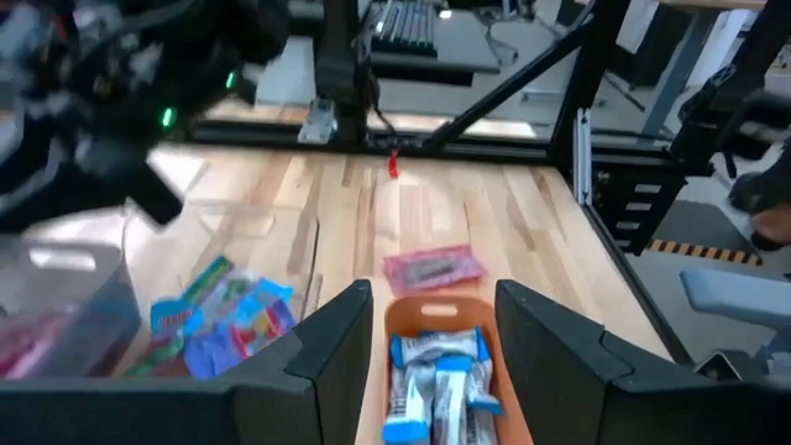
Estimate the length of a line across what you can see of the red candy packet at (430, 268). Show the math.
Real span ≈ 11.1 cm
Edge pixels: (386, 276), (478, 261)
Apparent span = sqrt((478 - 386)^2 + (276 - 261)^2) = 93 px
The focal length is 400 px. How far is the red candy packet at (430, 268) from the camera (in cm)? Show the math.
Distance from the camera = focal length * real span / apparent span = 400 * 11.1 / 93 = 47.7 cm
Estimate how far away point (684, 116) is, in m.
0.680
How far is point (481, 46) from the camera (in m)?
1.022
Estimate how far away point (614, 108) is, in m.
3.293
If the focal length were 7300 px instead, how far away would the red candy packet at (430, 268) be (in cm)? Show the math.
Distance from the camera = focal length * real span / apparent span = 7300 * 11.1 / 93 = 871.3 cm
